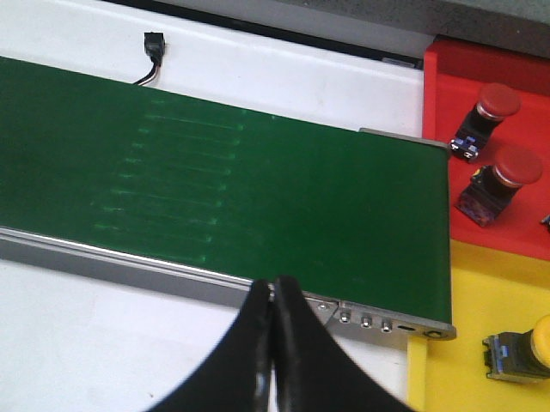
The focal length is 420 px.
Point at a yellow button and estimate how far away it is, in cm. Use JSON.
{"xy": [541, 330], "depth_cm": 27.6}
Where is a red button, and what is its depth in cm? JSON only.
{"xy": [499, 99], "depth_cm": 38.0}
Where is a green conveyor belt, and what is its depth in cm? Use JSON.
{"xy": [113, 165], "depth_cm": 32.2}
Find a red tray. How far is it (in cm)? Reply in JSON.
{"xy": [459, 68], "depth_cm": 48.7}
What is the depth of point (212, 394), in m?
0.06
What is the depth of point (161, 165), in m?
0.33
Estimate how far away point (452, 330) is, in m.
0.28
